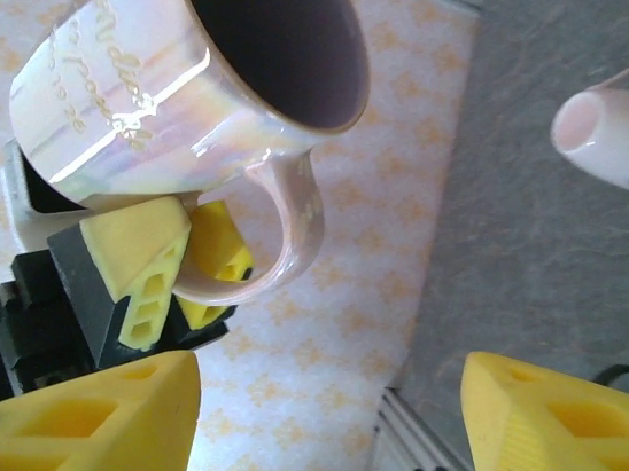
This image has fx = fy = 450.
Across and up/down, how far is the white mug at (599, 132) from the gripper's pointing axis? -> 20.8 cm right, 2.9 cm down
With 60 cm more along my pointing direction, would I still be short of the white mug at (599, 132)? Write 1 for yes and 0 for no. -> 0
